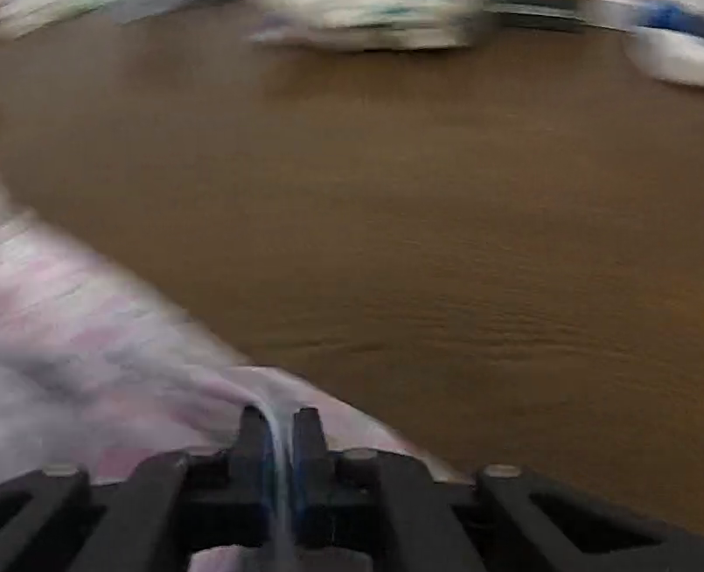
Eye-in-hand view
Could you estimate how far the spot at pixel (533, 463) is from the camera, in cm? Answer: 20.3 cm
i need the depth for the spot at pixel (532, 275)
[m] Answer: 0.280 m
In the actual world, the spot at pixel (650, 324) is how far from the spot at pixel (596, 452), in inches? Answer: 2.9 in
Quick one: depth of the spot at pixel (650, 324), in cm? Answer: 25.2 cm
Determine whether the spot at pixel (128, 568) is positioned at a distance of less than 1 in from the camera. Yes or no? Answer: no
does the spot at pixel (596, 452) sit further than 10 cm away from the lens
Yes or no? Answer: yes
